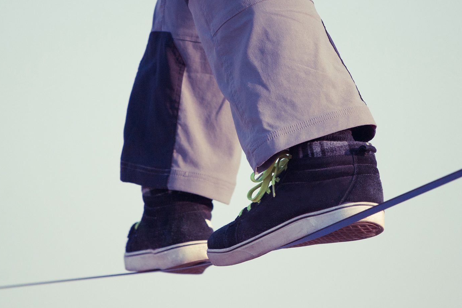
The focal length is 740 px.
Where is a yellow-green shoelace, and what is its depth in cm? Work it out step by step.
Location: (267, 180)
Edge pixels: (238, 215), (289, 152)
Size in the image = √((289 - 238)² + (215 - 152)²) = 81 px
Real size ≈ 11.7 cm
Depth = focal length × real size / size in the image = 740 × 11.7 / 81 = 106.9 cm
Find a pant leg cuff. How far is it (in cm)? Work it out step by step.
Location: (308, 132)
Edge pixels: (246, 155), (369, 109)
Size in the image = √((369 - 246)² + (155 - 109)²) = 131 px
Real size ≈ 17.4 cm
Depth = focal length × real size / size in the image = 740 × 17.4 / 131 = 98.3 cm
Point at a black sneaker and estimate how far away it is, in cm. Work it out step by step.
Location: (303, 202)
Edge pixels: (208, 248), (375, 166)
Size in the image = √((375 - 208)² + (248 - 166)²) = 186 px
Real size ≈ 25.6 cm
Depth = focal length × real size / size in the image = 740 × 25.6 / 186 = 101.8 cm
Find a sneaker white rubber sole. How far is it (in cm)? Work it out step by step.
Location: (304, 230)
Edge pixels: (209, 257), (384, 212)
Size in the image = √((384 - 209)² + (257 - 212)²) = 181 px
Real size ≈ 24.9 cm
Depth = focal length × real size / size in the image = 740 × 24.9 / 181 = 101.8 cm
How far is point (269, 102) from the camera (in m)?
0.982
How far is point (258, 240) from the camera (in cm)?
104.9
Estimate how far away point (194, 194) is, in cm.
143.0
